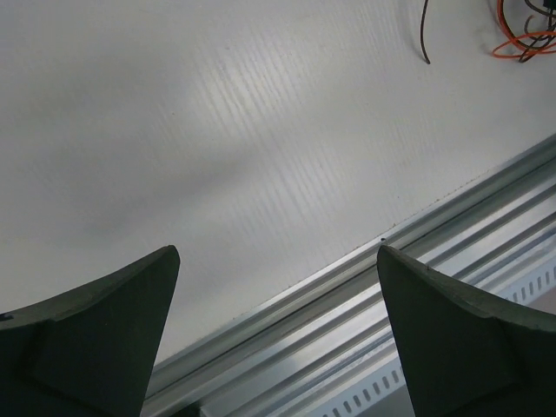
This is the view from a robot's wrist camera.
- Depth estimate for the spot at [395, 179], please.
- ~26.8 centimetres
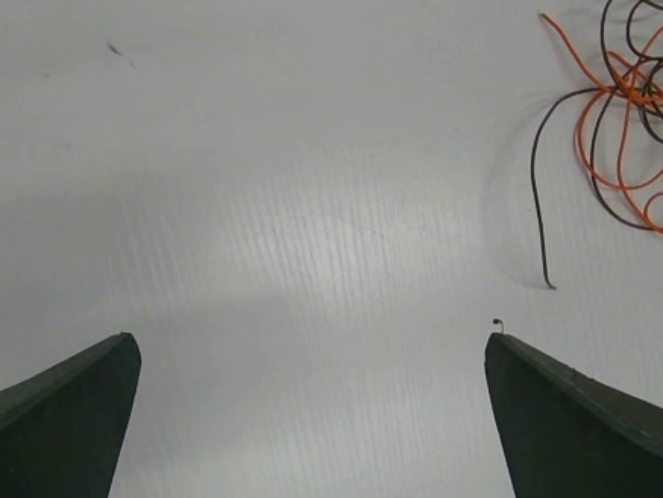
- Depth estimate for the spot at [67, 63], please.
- ~27.9 centimetres
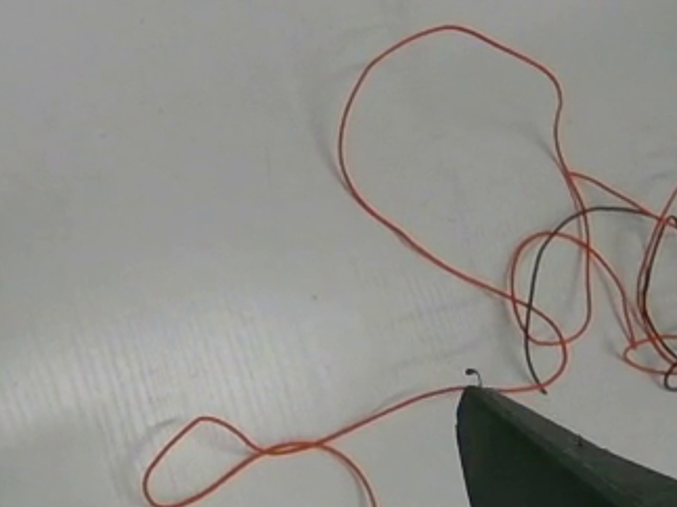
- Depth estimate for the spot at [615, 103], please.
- ~49.0 centimetres
